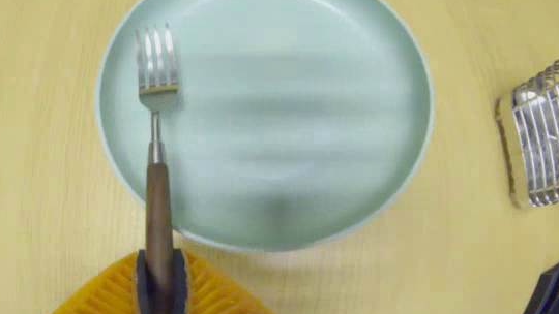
### Estimate the real-world distance between pixel (430, 99) and the pale green plate seen at (330, 185).
1: 37.6 cm 2: 8.8 cm 3: 18.1 cm
2: 8.8 cm

### How much distance separates the camera from the pale green plate seen at (330, 185)?
1: 43.2 cm 2: 20.0 cm
2: 20.0 cm

### What's the camera depth reading for pixel (185, 176)?
1: 19.5 cm 2: 33.5 cm 3: 57.4 cm
1: 19.5 cm

### From this vantage point, how far off is pixel (401, 56)?
1: 58.7 cm 2: 21.2 cm 3: 35.2 cm
2: 21.2 cm

